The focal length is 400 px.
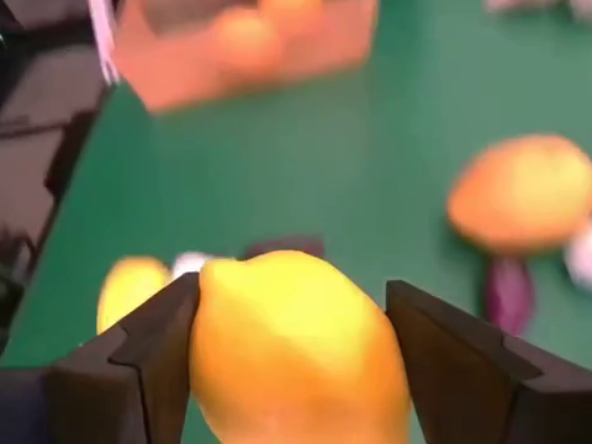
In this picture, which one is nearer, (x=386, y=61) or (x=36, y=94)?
(x=386, y=61)

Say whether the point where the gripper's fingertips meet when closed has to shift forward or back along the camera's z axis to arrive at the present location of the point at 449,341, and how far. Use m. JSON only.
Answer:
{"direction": "back", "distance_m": 0.031}

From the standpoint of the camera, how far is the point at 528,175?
0.708ft

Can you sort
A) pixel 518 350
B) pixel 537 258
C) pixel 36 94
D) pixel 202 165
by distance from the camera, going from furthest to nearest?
1. pixel 36 94
2. pixel 202 165
3. pixel 537 258
4. pixel 518 350

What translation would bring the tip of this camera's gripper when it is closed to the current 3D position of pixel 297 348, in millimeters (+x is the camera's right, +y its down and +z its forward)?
(-1, 6, -30)

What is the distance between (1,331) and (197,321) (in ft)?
0.870

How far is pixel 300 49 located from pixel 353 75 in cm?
5.6

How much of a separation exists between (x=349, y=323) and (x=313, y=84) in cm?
34.0

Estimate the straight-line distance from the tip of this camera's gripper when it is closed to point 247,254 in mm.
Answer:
153

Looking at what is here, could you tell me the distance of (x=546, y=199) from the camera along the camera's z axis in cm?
21.3

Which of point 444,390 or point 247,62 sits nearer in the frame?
point 444,390

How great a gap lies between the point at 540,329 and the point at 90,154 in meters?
0.392

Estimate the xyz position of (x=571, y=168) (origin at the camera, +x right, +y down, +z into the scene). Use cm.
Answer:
(14.2, -2.8, 21.7)

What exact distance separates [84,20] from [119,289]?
1.634ft

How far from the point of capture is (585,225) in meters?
0.230

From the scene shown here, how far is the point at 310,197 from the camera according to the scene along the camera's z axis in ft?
0.995

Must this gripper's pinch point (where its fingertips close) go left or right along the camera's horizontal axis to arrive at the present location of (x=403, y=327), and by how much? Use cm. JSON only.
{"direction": "right", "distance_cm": 2.4}

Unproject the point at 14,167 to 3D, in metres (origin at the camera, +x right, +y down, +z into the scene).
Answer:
(-1.399, -0.273, 1.861)

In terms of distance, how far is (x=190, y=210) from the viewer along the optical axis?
31.5 cm

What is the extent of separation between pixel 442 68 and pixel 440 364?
0.349m

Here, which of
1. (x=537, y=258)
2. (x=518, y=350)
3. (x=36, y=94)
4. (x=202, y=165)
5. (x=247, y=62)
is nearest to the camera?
(x=518, y=350)

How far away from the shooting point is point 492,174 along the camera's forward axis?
0.733 feet

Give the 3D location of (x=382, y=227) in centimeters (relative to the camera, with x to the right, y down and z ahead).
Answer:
(5.8, 0.4, 27.7)

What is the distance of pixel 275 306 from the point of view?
84 millimetres

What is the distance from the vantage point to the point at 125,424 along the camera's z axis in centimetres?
5.1

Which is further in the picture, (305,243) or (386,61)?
(386,61)

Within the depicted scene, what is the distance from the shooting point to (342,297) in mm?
90
